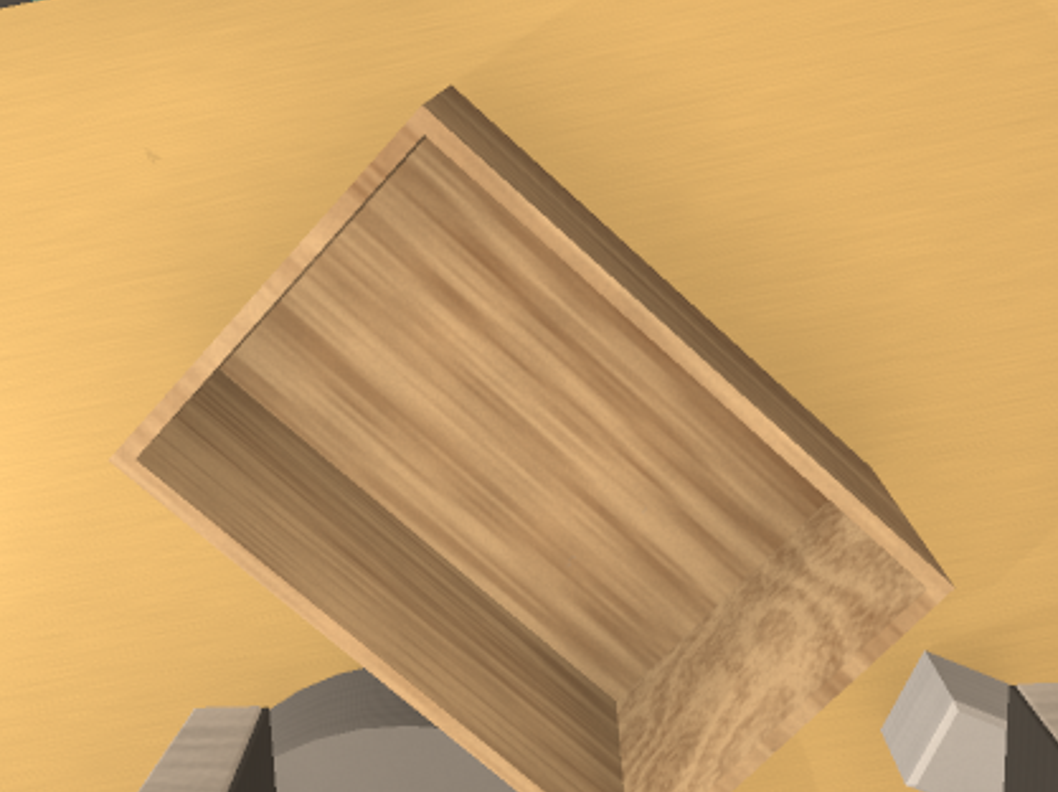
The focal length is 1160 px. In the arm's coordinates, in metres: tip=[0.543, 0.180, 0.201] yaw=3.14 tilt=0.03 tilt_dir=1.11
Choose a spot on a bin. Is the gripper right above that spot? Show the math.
Bin: at (536, 491)
Spot straight below the gripper: (604, 464)
Error right in the image ≈ -0.014 m
Error up in the image ≈ -0.006 m
Image right, in the arm's axes = (cos(yaw), sin(yaw)) = (cos(3.14), sin(3.14)) = (-1.000, 0.002)
Image up, in the arm's axes = (-sin(yaw), cos(yaw)) = (-0.002, -1.000)
Move = error right · image right + error up · image up = -0.014 · (-1.000, 0.002) + (-0.006) · (-0.002, -1.000) = (0.014, 0.006) m
New position = tip + move = (0.543, 0.180) + (0.014, 0.006) = (0.557, 0.186) m
Length of the move = √(0.014² + 0.006²) = 0.015 m
Lined up (within 0.02 m)? 0.015 < 0.02, so yes
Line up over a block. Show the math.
Block: at (952, 734)
Spot straight below the gripper: (604, 464)
Error right in the image ≈ 0.069 m
Error up in the image ≈ -0.054 m
Image right, in the arm's axes = (cos(yaw), sin(yaw)) = (cos(3.14), sin(3.14)) = (-1.000, 0.002)
Image up, in the arm's axes = (-sin(yaw), cos(yaw)) = (-0.002, -1.000)
Move = error right · image right + error up · image up = 0.069 · (-1.000, 0.002) + (-0.054) · (-0.002, -1.000) = (-0.069, 0.054) m
New position = tip + move = (0.543, 0.180) + (-0.069, 0.054) = (0.474, 0.234) m
Length of the move = √((-0.069)² + 0.054²) = 0.088 m
Lined up to begin with (within 0.02 m)? 0.088 ≥ 0.02, so no
